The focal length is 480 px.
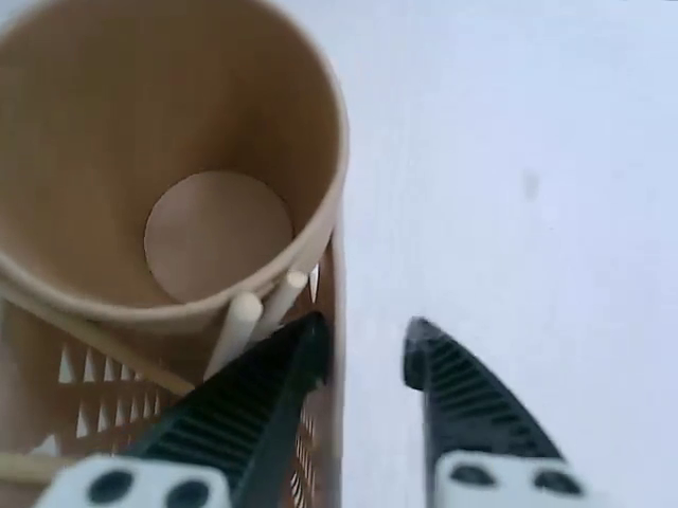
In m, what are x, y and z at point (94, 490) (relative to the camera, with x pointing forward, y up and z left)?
(0.073, -0.037, 0.036)

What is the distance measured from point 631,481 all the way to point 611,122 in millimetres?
225

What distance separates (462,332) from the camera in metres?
0.293

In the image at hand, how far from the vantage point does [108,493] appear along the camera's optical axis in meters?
0.073

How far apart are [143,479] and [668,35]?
40.3 centimetres

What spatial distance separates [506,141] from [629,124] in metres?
0.087

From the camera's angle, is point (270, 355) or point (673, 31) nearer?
point (270, 355)

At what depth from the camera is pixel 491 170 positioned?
12.06 inches

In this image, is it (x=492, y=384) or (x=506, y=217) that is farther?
(x=506, y=217)

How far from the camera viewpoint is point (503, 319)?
29.6 cm

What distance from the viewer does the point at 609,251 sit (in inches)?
12.13

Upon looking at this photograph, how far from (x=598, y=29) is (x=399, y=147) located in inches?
6.34

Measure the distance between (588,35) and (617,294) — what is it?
0.568 ft

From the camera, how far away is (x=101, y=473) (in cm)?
7.5

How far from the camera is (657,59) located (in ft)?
1.071

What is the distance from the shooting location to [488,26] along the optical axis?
31.7cm

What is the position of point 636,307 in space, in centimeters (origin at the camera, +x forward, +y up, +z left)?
(30.4, -3.8, -19.1)

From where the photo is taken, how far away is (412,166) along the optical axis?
0.301 metres

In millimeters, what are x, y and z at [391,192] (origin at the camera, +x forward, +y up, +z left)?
(299, 34, -36)
